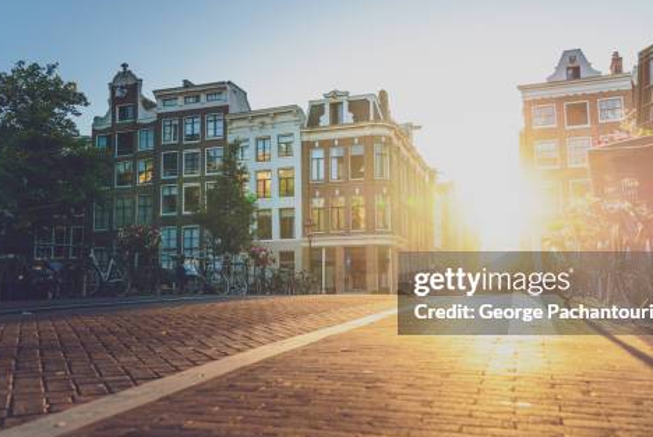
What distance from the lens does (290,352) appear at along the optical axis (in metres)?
4.72

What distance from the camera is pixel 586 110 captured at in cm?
3545

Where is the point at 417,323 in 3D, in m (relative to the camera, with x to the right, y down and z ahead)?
(1.12, 1.28, 7.41)

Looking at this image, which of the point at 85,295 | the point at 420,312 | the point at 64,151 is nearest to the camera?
the point at 420,312

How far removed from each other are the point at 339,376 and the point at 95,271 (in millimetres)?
14991

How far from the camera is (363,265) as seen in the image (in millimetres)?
34638

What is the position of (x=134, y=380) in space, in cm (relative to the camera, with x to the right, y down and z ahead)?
(-114, 96, 358)

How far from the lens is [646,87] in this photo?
13.0ft

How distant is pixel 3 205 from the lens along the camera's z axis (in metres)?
20.2

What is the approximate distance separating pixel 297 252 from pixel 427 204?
19.1 meters

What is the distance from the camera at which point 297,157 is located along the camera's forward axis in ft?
118

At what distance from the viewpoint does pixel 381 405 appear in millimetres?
2776

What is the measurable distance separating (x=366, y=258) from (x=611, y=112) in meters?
16.7

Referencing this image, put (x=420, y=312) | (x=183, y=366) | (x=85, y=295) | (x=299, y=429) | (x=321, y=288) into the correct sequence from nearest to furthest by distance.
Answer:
(x=299, y=429), (x=183, y=366), (x=420, y=312), (x=85, y=295), (x=321, y=288)

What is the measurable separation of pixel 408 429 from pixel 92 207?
123ft

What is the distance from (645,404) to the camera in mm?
2817

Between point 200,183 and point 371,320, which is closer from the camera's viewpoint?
point 371,320

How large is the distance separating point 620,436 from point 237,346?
3406 mm

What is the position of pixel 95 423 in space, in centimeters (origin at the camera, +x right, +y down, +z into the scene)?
(-97, 86, 253)

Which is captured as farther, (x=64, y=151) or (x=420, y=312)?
(x=64, y=151)

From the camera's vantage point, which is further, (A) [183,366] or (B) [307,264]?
(B) [307,264]

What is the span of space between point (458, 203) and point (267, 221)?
43338mm

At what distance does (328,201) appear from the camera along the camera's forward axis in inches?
1391
